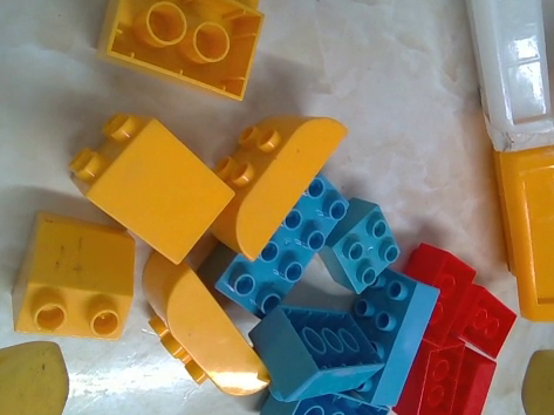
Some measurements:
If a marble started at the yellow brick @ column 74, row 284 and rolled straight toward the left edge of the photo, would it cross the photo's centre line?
no

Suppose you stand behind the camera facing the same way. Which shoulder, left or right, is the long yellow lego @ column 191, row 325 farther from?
right

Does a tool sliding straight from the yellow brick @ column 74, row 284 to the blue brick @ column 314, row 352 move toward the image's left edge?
no

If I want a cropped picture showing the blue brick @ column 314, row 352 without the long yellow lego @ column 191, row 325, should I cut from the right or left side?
left

